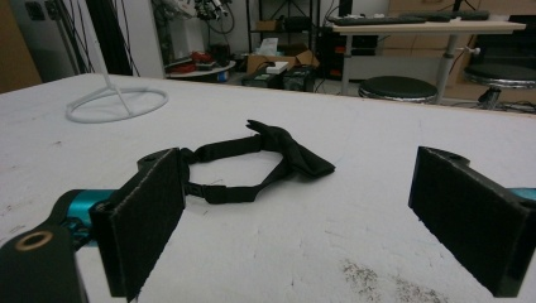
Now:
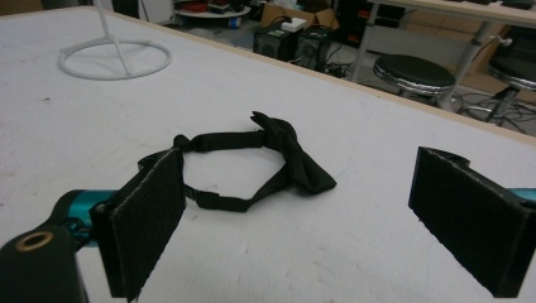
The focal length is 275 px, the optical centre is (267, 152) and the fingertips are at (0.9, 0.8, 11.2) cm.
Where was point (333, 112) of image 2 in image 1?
[322, 117]
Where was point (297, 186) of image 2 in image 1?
[298, 172]
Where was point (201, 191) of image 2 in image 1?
[208, 185]
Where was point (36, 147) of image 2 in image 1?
[51, 179]
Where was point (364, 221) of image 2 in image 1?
[367, 193]
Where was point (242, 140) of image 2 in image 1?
[241, 146]
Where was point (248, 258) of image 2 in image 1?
[261, 237]
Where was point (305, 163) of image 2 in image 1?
[302, 153]
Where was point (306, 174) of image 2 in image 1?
[305, 162]
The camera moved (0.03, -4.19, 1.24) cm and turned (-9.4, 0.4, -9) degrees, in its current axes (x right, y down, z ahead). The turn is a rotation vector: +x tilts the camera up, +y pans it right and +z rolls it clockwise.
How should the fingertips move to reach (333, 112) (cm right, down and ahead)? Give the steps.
Match in image 1: (322, 117)
Lens distortion: small
Without the rotation = (322, 117) rotated by (9.4, -0.4, 9) degrees = (330, 79)
Parallax in y = 79 − 112 = -33 px
Pixels from centre = 79 − 152 = -73 px
Depth = (focal length × move down − pixels from centre × move ahead) / parallax = (275 × (-4.19) − (-73) × 1.24) / (-33) = (-1152.25 − (-90.52)) / (-33) = -1061.73 / (-33) = 32.2 cm
Right of the camera = (x − centre x) × depth / focal length = (333 − 267) × 32.2 / 275 = 7.7 cm
Down from the camera = (y − centre y) × depth / focal length = (112 − 152) × 32.2 / 275 = -4.7 cm
Offset = (right, down, depth) − fingertips = (7.7, -4.7, 32.2) − (0.9, 0.8, 11.2) = (6.8, -5.5, 21.0) cm
If I closed now, would that point be between the fingertips? no
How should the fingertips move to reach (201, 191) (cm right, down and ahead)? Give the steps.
Match in image 1: (208, 185)
Lens distortion: small
Without the rotation = (208, 185) rotated by (9.4, -0.4, 9) degrees = (205, 130)
Parallax in y = 130 − 191 = -61 px
Pixels from centre = 130 − 152 = -22 px
Depth = (focal length × move down − pixels from centre × move ahead) / parallax = (275 × (-4.19) − (-22) × 1.24) / (-61) = (-1152.25 − (-27.28)) / (-61) = -1124.97 / (-61) = 18.4 cm
Right of the camera = (x − centre x) × depth / focal length = (201 − 267) × 18.4 / 275 = -4.4 cm
Down from the camera = (y − centre y) × depth / focal length = (191 − 152) × 18.4 / 275 = 2.6 cm
Offset = (right, down, depth) − fingertips = (-4.4, 2.6, 18.4) − (0.9, 0.8, 11.2) = (-5.3, 1.8, 7.2) cm
If I closed now, would that point be between the fingertips? no
